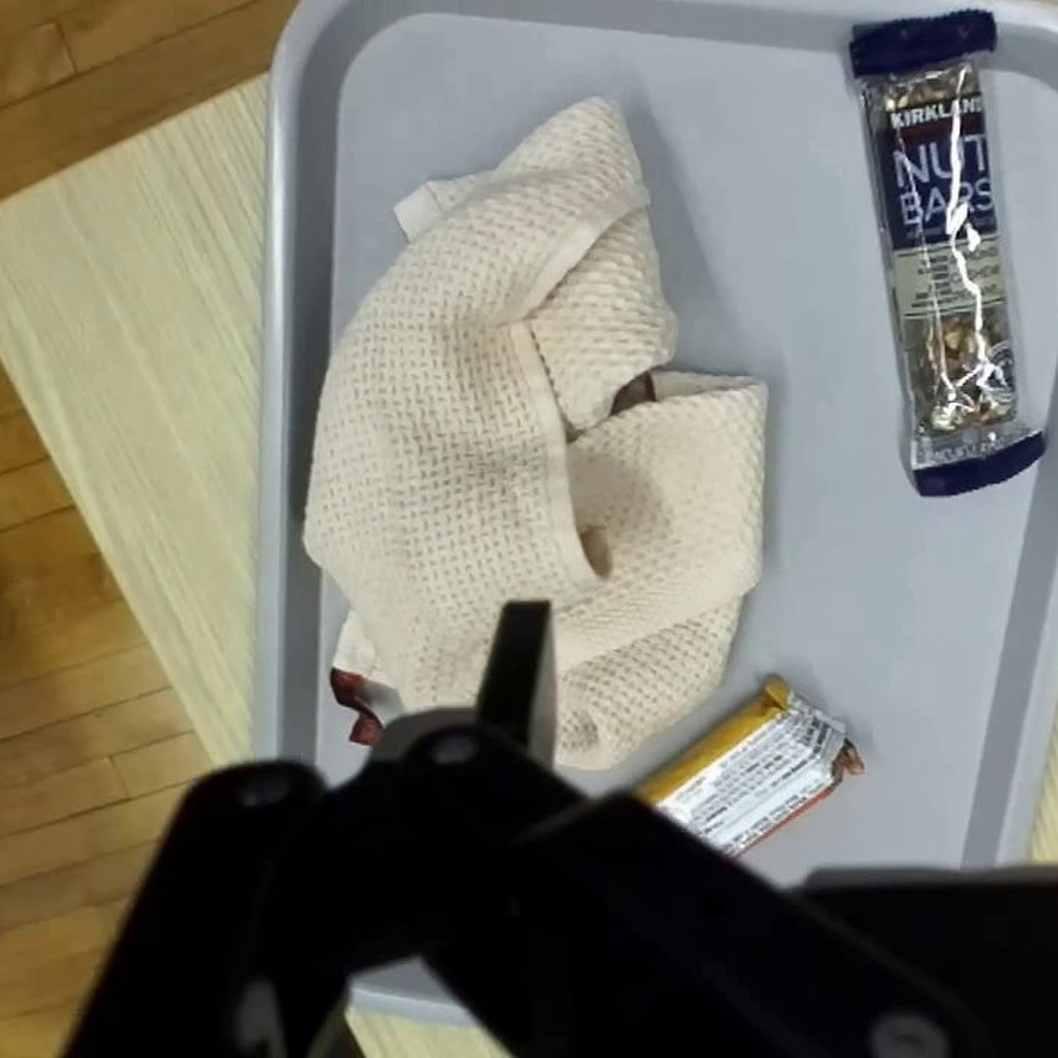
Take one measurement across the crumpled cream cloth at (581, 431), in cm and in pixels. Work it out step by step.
Physical span ≈ 15.6 cm
Endpoints: (338, 339), (764, 501)
Span in the image = √((764 - 338)² + (501 - 339)²) = 456 px
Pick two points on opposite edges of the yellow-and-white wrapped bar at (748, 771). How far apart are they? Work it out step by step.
Physical span ≈ 4.4 cm
Endpoints: (714, 728), (788, 821)
Span in the image = √((788 - 714)² + (821 - 728)²) = 119 px
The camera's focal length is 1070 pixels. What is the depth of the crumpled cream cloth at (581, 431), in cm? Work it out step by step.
Distance = focal length × physical span / span in the image = 1070 × 15.6 / 456 = 36.6 cm
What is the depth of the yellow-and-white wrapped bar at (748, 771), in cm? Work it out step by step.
Distance = focal length × physical span / span in the image = 1070 × 4.4 / 119 = 39.6 cm
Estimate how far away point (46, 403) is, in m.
0.42
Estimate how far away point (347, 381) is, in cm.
35.6
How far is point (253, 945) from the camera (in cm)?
8.5
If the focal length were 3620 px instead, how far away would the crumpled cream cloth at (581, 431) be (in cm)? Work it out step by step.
Distance = focal length × physical span / span in the image = 3620 × 15.6 / 456 = 123.8 cm
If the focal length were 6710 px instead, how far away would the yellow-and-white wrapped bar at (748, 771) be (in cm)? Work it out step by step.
Distance = focal length × physical span / span in the image = 6710 × 4.4 / 119 = 248.1 cm
